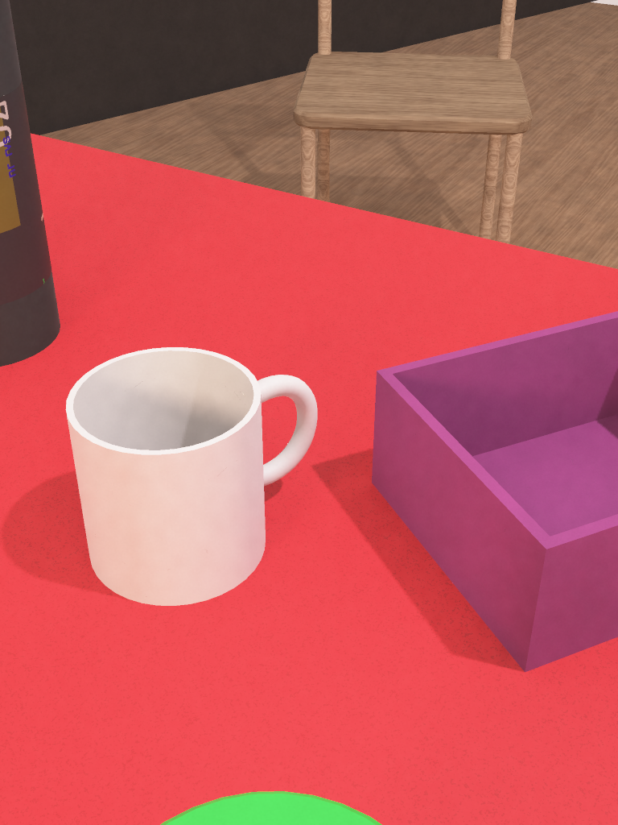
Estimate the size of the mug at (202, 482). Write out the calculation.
Real size: about 11.2 cm
Edges: (181, 347), (221, 594)
Size in pixels = sqrt((221 - 181)^2 + (594 - 347)^2) = 250 px
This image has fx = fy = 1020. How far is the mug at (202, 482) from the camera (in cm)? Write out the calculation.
Distance from the camera = focal length * real size / size in pixels = 1020 * 11.2 / 250 = 45.7 cm
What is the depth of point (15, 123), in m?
0.56
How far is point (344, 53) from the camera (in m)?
2.19
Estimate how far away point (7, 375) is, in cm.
60.4
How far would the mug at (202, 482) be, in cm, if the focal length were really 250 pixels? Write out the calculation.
Distance from the camera = focal length * real size / size in pixels = 250 * 11.2 / 250 = 11.2 cm
